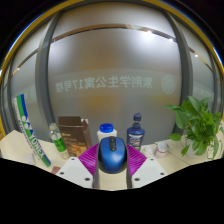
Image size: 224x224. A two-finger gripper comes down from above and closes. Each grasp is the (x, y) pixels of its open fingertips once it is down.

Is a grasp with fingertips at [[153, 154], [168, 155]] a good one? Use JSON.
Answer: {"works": false, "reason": "slips"}

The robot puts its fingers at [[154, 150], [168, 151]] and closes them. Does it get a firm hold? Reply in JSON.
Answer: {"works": true}

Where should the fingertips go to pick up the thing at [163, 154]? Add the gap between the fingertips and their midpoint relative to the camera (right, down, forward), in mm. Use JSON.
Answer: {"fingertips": [[154, 147], [168, 152]], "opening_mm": 90, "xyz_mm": [266, 206, 381]}

